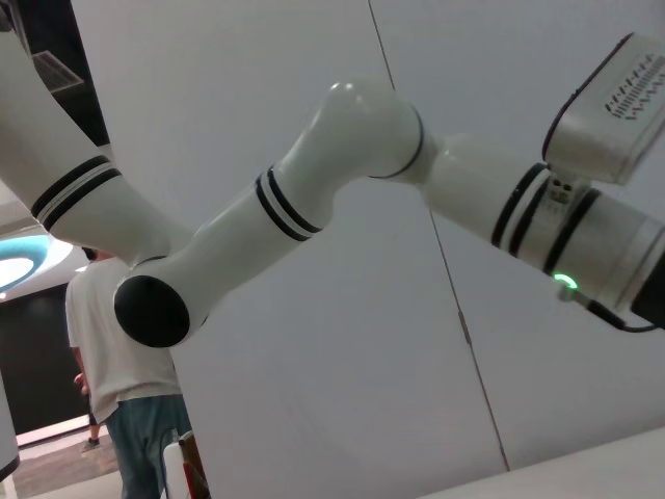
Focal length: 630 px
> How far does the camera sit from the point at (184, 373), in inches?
34.9in
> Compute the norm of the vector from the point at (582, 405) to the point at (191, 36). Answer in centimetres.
72.5cm
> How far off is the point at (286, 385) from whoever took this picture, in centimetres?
87.3cm
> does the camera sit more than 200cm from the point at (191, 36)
no
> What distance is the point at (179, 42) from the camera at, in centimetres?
87.7cm
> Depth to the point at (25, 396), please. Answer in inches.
193.2in
